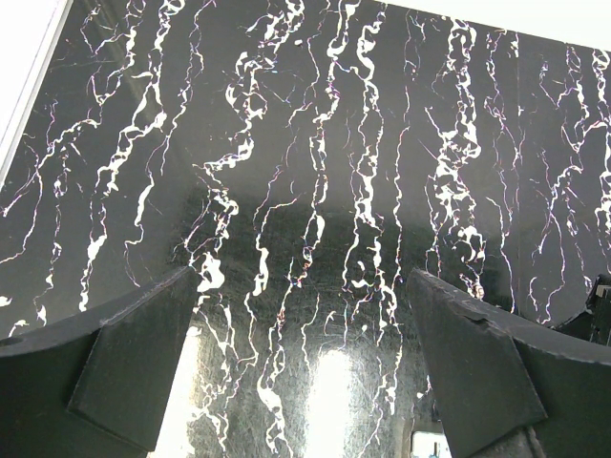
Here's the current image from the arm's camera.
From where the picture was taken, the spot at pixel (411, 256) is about 0.429 m away.
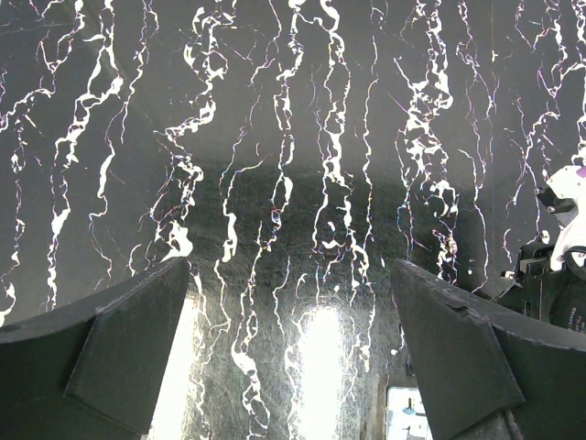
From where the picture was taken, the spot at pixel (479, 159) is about 0.427 m away.
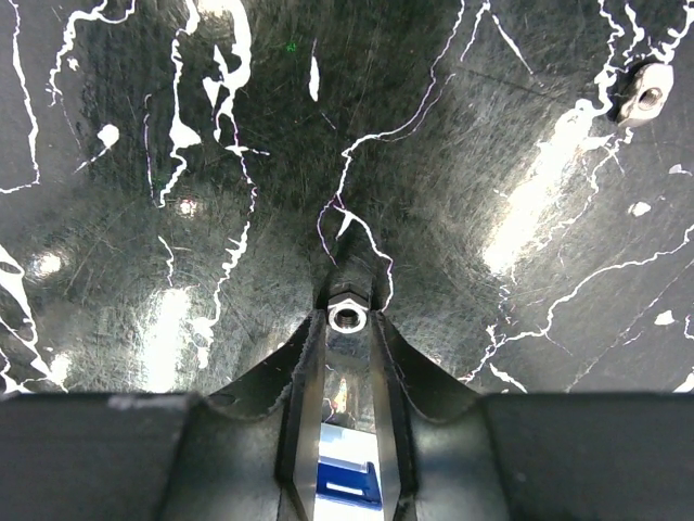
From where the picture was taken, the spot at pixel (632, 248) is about 0.133 m away.
